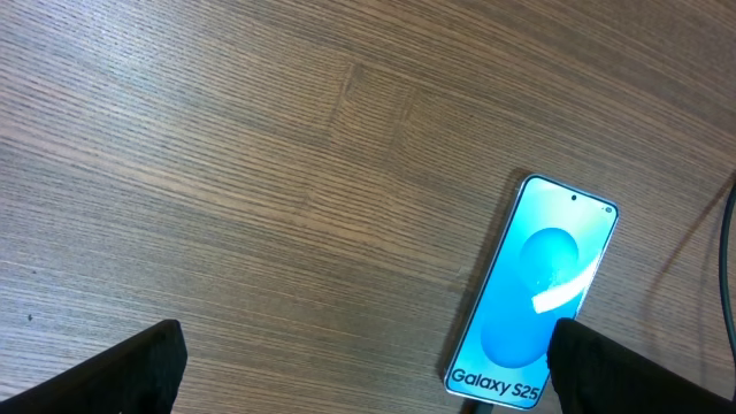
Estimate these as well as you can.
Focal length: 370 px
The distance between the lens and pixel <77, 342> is 20 cm.
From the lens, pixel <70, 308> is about 20 cm away.
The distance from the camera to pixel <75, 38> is 18 cm.
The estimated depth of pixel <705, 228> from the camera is 26 cm.
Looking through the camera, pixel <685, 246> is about 26 cm away.
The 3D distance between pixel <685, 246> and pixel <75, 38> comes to 39 cm.
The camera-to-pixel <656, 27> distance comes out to 23 cm.
